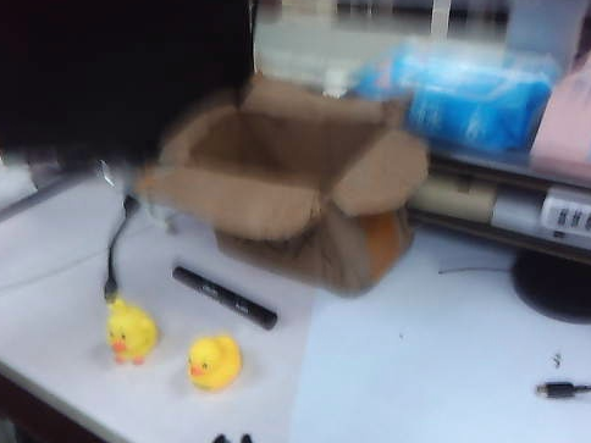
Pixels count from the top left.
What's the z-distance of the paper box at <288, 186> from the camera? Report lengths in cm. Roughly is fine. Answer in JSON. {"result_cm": 49}
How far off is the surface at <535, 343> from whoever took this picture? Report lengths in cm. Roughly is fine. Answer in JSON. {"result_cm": 49}
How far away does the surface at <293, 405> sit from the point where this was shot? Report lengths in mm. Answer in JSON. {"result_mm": 450}
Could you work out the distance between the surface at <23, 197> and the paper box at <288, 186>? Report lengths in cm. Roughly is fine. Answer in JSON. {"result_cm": 47}
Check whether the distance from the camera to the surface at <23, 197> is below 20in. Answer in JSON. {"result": false}
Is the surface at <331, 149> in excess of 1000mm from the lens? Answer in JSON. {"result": false}
